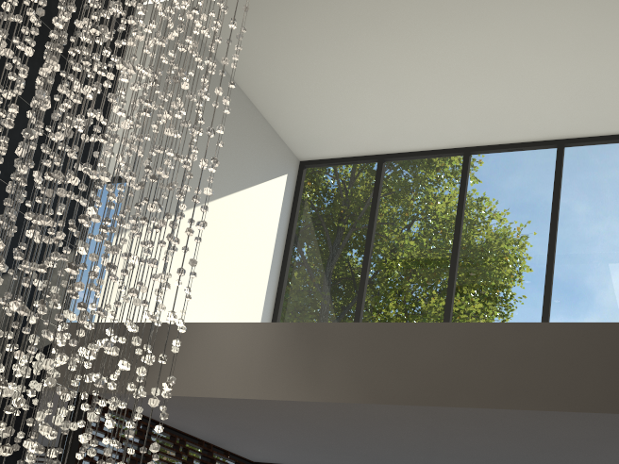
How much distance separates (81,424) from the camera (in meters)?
3.81

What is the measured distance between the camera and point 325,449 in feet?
20.1

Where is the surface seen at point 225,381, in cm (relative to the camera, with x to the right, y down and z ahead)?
(-52, 93, 505)

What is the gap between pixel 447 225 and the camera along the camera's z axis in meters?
7.59

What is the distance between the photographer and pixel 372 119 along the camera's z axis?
7746 mm

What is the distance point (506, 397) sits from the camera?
4.24 metres

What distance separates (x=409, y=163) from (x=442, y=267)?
119 cm

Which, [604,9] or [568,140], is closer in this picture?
[604,9]

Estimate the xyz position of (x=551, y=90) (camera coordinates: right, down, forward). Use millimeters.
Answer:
(1988, -1145, 6894)

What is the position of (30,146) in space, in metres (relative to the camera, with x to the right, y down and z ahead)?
(-1.20, -0.35, 3.77)

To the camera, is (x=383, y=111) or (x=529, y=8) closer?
(x=529, y=8)

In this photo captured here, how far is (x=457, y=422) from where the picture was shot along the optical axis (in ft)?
15.3

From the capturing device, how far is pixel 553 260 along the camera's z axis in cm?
696

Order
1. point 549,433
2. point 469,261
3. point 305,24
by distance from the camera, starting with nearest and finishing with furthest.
1. point 549,433
2. point 305,24
3. point 469,261

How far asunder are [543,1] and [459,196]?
206 cm

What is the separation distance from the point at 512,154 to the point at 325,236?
1.94m

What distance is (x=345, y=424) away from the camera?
518 cm

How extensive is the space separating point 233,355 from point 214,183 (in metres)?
2.41

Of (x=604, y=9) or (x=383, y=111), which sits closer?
(x=604, y=9)

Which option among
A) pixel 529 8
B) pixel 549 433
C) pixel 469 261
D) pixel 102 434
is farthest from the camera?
pixel 469 261

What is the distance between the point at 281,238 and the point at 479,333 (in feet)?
13.0

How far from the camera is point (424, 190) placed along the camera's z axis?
7881 millimetres

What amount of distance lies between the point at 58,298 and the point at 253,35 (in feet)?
12.8
